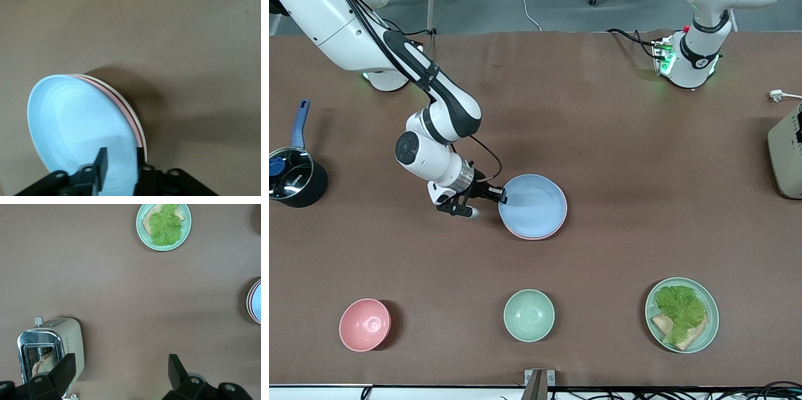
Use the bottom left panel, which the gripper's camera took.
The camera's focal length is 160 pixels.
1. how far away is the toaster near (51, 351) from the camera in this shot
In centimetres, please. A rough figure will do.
The camera is 53 cm from the toaster near (51, 351).
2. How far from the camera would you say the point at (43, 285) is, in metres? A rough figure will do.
Close to 0.64 m.
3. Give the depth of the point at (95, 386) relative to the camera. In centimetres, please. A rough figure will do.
It's 70 cm away.
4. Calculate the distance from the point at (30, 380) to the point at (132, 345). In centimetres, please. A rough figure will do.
About 58 cm apart.
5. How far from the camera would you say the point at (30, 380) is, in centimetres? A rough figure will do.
Approximately 11 cm.
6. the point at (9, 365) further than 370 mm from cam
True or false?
true
